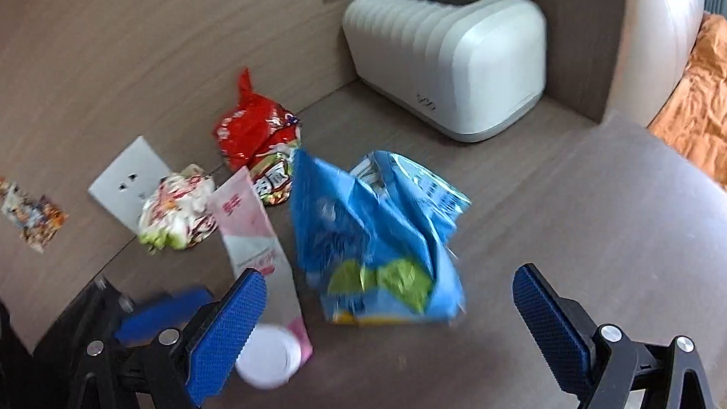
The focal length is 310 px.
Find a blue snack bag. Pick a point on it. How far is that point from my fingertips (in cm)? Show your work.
Where the fingertips would meet: pixel (391, 272), depth ~ 12.9 cm
Blue snack bag: pixel (375, 227), depth ~ 12.4 cm
Ahead = object depth - fingertip depth = 12.4 - 12.9 = -0.5 cm
Right of the fingertips ~ -0.7 cm
Down from the fingertips ~ -2.0 cm
Straight-line distance = sqrt(ahead**2 + right**2 + down**2) = sqrt((-0.5)**2 + (-0.7)**2 + (-2.0)**2) = 2.2 cm
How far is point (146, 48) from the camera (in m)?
0.178
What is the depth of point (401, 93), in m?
0.248
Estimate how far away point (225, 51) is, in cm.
22.6
